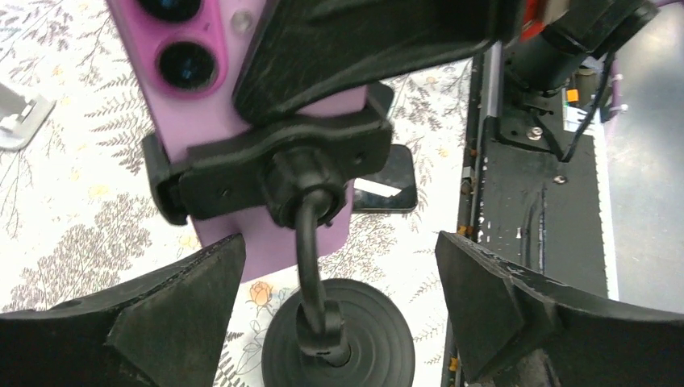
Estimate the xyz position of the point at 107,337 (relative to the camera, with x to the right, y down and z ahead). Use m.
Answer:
(-0.043, 0.026, 0.063)

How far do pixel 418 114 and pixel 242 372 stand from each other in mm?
291

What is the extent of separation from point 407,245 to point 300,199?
221 mm

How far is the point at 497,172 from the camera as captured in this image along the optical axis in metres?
0.348

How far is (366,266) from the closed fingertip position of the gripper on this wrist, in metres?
0.156

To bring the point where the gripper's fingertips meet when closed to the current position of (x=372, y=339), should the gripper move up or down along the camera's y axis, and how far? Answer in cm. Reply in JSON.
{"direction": "down", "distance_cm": 8.5}

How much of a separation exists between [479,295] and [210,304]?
0.272ft

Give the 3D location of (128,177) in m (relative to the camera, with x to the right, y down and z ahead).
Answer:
(-0.195, -0.018, 0.312)

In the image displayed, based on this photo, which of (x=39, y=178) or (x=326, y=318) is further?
(x=39, y=178)

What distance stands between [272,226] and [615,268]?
33.0 centimetres

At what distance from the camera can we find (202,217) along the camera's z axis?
4.52 inches

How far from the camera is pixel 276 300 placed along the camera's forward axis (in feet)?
0.920

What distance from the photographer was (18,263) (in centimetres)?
27.5

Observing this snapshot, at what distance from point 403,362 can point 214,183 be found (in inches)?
8.07

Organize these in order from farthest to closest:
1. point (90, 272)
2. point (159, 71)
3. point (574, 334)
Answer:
point (90, 272) → point (159, 71) → point (574, 334)

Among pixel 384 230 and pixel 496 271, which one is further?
pixel 384 230

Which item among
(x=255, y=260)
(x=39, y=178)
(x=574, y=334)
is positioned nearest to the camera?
(x=574, y=334)

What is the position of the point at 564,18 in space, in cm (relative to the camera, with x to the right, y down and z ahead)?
(19.4, -15.7, 30.2)

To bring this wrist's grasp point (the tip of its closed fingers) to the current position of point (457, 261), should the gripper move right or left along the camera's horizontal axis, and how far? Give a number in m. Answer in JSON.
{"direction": "right", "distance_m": 0.041}

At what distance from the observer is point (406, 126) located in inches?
14.23

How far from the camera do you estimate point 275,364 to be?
24.3 centimetres

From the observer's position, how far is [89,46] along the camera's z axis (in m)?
0.370

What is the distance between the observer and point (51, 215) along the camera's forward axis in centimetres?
29.2

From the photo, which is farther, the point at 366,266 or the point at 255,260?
the point at 366,266

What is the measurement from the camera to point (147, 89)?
0.294ft

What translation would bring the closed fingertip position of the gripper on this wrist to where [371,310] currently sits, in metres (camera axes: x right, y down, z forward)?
(0.023, 0.066, 0.112)

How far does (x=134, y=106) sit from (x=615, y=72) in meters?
0.543
